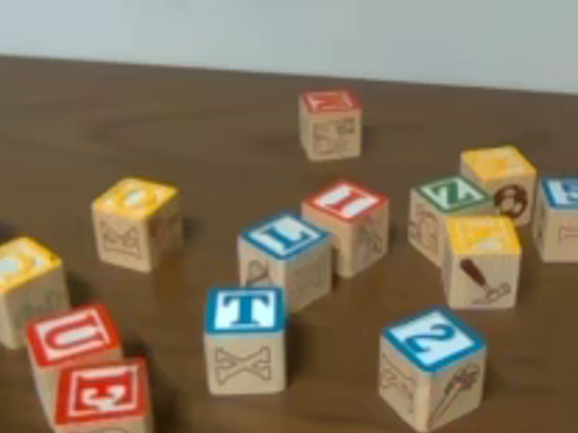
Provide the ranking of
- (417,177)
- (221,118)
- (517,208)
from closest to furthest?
(517,208) → (417,177) → (221,118)

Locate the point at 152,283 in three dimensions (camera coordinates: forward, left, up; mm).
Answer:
(426, 62, -31)

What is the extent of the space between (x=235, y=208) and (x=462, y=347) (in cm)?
18.4

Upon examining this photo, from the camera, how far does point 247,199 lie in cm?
48.9

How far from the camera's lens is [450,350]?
12.95 inches

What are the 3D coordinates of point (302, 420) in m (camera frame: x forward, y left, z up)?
(0.346, -0.006, -0.078)

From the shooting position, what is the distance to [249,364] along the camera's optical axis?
1.147 feet

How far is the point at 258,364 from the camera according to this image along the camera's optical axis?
0.349 meters

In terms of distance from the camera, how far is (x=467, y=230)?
1.303ft

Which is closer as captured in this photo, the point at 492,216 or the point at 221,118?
the point at 492,216

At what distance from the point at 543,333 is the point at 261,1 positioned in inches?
12.80

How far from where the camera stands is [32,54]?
2.194 ft

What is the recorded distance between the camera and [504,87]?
607 mm

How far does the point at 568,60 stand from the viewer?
587 mm

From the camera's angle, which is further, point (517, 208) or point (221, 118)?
point (221, 118)

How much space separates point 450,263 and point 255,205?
0.127 m

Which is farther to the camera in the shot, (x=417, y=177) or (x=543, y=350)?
(x=417, y=177)

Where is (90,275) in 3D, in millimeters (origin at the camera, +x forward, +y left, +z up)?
(432, 91, -27)

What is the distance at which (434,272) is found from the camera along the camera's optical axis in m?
0.424

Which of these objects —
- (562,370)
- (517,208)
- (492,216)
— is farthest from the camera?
(517,208)

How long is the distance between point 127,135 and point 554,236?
0.869ft

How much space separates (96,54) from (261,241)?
31.6 cm

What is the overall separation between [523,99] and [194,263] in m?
0.270
